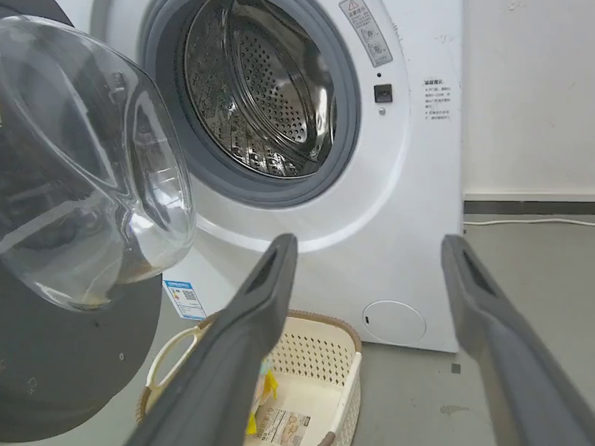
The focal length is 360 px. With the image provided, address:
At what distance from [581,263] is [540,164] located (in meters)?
0.279

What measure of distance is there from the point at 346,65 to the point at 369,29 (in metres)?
0.048

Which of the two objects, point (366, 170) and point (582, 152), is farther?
point (582, 152)

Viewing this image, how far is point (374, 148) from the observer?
18.98 inches

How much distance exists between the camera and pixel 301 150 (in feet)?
3.100

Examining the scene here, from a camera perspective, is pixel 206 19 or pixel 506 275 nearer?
pixel 206 19

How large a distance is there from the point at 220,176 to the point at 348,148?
24.1 cm

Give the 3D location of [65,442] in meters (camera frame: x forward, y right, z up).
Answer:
(0.683, -0.401, -0.382)

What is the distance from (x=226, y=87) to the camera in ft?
2.456

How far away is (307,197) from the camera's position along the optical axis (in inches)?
22.58

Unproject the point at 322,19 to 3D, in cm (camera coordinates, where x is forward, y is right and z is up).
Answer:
(42.5, 2.9, 23.9)

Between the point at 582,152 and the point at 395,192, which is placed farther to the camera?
the point at 582,152

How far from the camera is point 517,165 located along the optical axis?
88.7 cm

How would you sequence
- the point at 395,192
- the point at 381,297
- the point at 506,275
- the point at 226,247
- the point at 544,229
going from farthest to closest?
the point at 544,229, the point at 506,275, the point at 226,247, the point at 381,297, the point at 395,192

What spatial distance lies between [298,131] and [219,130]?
0.253 metres

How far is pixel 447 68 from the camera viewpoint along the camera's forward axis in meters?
0.379

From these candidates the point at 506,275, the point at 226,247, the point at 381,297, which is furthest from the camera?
the point at 506,275

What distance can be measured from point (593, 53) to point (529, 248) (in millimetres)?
466

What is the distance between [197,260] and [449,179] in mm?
488

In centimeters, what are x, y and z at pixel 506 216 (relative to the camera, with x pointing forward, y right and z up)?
(96.0, 59.3, 2.0)

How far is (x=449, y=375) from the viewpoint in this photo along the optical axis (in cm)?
60.5

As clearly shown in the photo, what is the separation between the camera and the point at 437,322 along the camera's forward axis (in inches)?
22.81

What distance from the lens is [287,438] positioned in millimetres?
580
